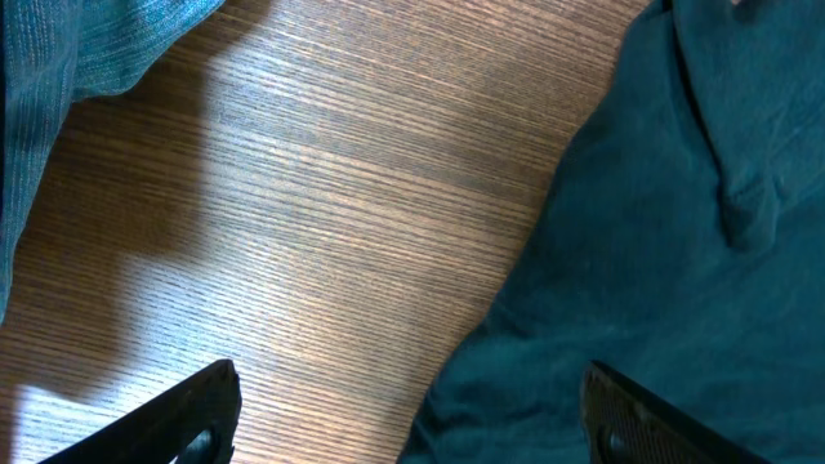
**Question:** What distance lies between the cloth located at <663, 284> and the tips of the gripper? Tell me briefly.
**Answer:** The gap is 12.3 centimetres.

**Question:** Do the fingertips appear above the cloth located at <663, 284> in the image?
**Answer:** No.

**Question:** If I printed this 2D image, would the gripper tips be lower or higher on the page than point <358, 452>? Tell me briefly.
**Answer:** The gripper tips are higher in the 2D image.

